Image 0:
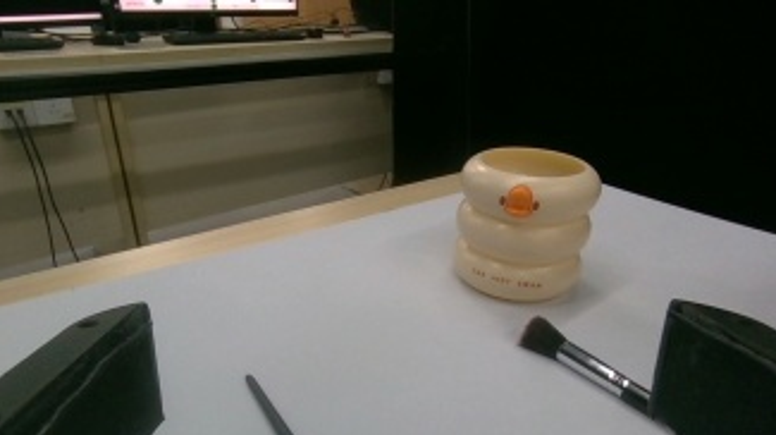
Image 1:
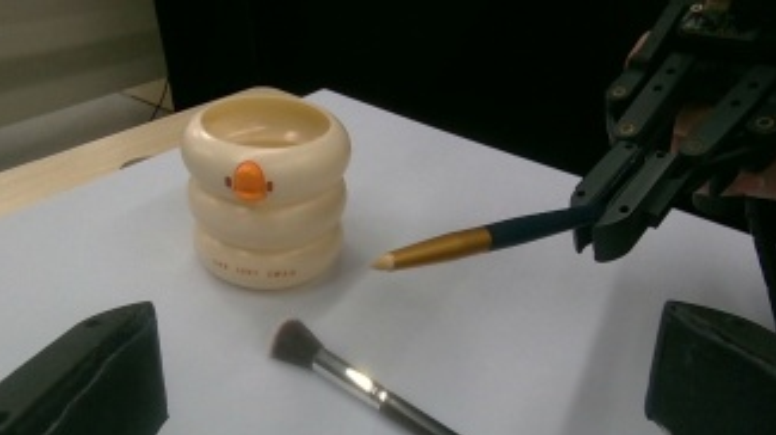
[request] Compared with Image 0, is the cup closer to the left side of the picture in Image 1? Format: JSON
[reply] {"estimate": "yes"}
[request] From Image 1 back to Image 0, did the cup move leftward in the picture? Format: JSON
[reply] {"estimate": "no"}
